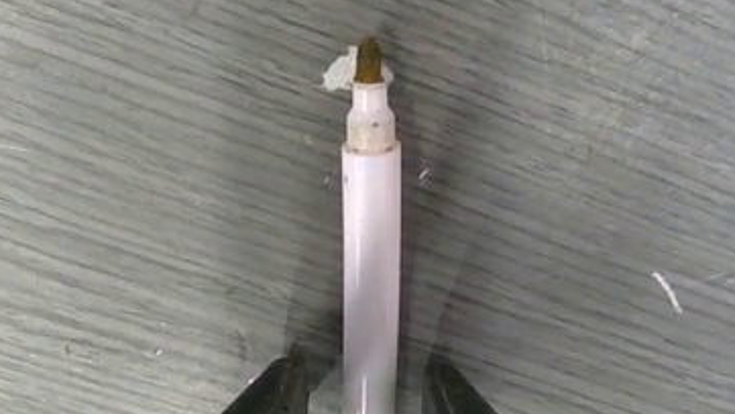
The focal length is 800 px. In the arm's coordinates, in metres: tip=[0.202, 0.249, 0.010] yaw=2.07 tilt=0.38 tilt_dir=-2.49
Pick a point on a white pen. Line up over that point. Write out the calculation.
White pen: at (373, 153)
Going straight down, the gripper lands at: (362, 376)
Error right in the picture ~ 0.003 m
Error up in the picture ~ 0.046 m
Picture right, in the arm's axes = (cos(yaw), sin(yaw)) = (cos(2.07), sin(2.07)) = (-0.479, 0.878)
Picture up, in the arm's axes = (-sin(yaw), cos(yaw)) = (-0.878, -0.479)
Move = error right * picture right + error up * picture up = 0.003 * (-0.479, 0.878) + 0.046 * (-0.878, -0.479) = (-0.042, -0.019) m
New position = tip + move = (0.202, 0.249) + (-0.042, -0.019) = (0.160, 0.230) m
Length of the move = sqrt((-0.042)**2 + (-0.019)**2) = 0.046 m
Lined up before moving (within 0.02 m)? 0.046 >= 0.02, so no
